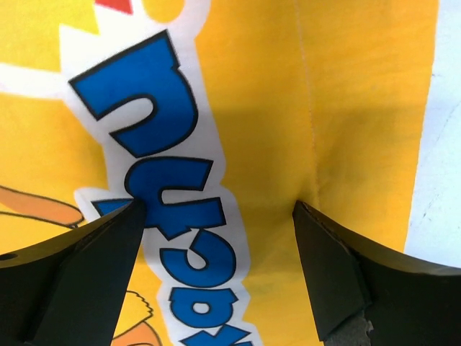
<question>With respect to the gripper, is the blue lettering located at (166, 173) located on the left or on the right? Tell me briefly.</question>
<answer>left</answer>
